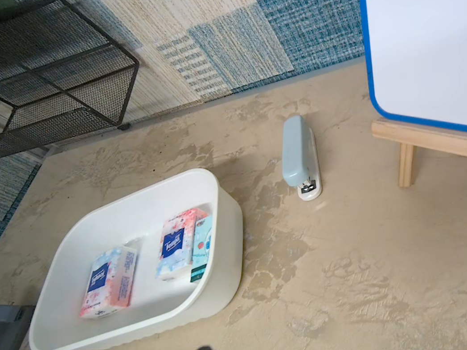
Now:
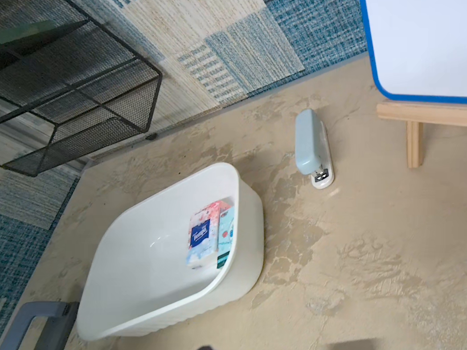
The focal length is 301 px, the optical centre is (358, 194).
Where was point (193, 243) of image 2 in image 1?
[165, 253]
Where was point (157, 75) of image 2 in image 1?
[133, 63]
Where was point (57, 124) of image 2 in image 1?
[16, 106]
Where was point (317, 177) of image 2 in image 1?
[304, 189]
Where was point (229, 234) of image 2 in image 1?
[205, 245]
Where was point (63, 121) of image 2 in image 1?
[23, 104]
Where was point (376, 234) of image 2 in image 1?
[363, 253]
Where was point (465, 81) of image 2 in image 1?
[465, 110]
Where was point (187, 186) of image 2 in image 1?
[163, 189]
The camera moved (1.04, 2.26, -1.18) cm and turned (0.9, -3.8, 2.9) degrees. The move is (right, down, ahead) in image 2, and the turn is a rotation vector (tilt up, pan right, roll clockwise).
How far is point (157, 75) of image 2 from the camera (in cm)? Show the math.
In image 1: (133, 63)
Lens distortion: small, but non-square pixels can throw off triangulation
Depth by eye ≈ 54.5 cm
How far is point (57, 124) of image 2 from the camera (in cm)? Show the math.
In image 1: (16, 106)
Lens distortion: small, but non-square pixels can throw off triangulation
Depth by eye ≈ 63.9 cm
